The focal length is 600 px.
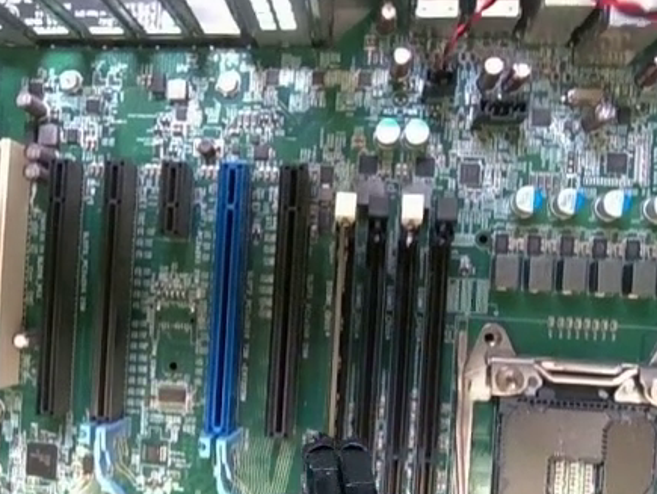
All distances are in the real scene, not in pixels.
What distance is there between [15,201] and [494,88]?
6.51 inches

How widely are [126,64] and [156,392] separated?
0.117 m

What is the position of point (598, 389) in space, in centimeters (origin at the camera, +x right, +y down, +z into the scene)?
(8.6, 4.5, 19.1)

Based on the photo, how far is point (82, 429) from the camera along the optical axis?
193 mm

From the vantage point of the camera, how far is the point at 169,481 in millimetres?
198

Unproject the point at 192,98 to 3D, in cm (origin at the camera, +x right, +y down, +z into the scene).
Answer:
(-4.8, -5.2, 21.0)

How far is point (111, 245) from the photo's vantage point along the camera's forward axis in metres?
0.199

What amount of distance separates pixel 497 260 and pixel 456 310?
0.021 metres

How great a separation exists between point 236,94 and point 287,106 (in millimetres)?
19

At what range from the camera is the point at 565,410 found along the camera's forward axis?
19.1cm

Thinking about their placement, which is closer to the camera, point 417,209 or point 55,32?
point 417,209

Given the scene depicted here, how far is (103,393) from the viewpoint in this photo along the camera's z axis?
195 mm

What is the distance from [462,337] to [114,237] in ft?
0.398

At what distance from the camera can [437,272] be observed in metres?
0.195

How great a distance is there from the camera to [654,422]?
0.615ft

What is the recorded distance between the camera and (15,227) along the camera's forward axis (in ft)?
0.655

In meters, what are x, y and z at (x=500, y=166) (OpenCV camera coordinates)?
(0.056, -0.026, 0.201)

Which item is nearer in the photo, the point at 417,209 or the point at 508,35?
the point at 417,209

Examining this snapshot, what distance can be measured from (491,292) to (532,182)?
0.038m

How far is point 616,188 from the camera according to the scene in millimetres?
198
